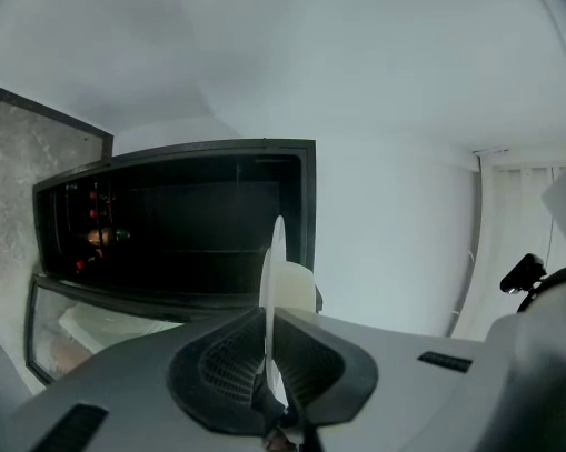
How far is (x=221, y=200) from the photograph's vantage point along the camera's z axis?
0.623 metres

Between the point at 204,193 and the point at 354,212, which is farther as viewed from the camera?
the point at 354,212

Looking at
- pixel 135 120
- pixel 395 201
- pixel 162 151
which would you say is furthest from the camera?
pixel 395 201

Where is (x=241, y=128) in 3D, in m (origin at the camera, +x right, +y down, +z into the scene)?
(-0.184, -0.452, 0.692)

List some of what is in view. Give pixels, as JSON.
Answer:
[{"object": "plate", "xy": [278, 243]}]

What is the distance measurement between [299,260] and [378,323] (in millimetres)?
1026

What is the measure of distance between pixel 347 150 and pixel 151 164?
2.629ft

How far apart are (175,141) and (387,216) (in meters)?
1.152

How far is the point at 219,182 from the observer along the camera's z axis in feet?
1.991

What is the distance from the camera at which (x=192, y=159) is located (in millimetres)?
314

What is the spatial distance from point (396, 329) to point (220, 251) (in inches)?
51.14

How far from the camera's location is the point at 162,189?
1.890ft

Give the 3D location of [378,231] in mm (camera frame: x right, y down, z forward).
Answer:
(517, 29, 848)

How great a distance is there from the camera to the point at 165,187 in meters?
0.577

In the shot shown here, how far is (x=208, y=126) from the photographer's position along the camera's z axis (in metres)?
0.671

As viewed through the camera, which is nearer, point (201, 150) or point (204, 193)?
point (201, 150)

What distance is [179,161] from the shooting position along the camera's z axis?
0.319 m

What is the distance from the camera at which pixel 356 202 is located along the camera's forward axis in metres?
0.810
